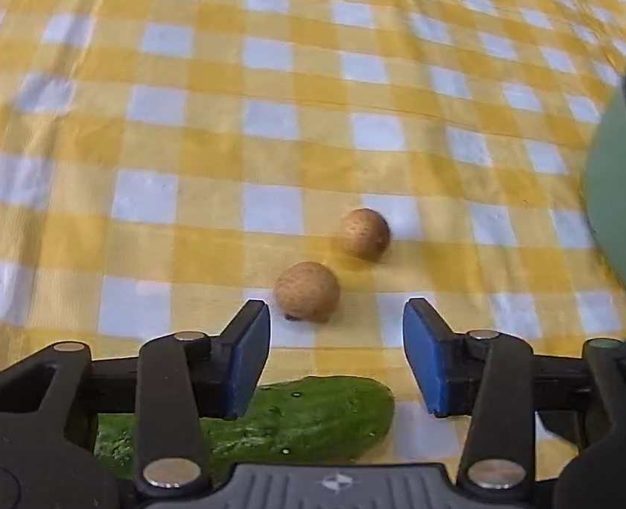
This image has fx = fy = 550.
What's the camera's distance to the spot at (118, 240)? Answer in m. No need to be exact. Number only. 0.24
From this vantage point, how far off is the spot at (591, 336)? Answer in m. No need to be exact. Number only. 0.28
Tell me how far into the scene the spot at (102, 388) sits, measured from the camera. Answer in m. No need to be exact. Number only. 0.10
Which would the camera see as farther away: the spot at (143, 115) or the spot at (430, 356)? spot at (143, 115)
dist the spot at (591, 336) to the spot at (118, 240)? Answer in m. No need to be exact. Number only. 0.25
